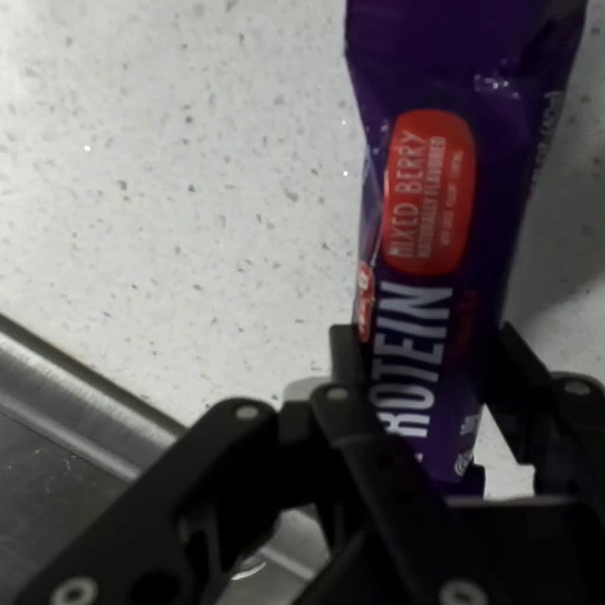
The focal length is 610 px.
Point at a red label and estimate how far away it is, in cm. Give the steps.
Pixel: (428, 177)
Endpoints: (425, 275), (433, 110)
Apparent size = sqrt((433 - 425)**2 + (275 - 110)**2) = 165 px
True size ~ 3.5 cm
Distance from the camera = focal length * true size / apparent size = 610 * 3.5 / 165 = 12.9 cm
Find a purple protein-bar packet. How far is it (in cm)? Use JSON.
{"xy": [459, 64], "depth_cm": 11.4}
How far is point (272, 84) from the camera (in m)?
0.170
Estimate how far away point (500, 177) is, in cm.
12.3
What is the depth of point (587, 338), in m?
0.207
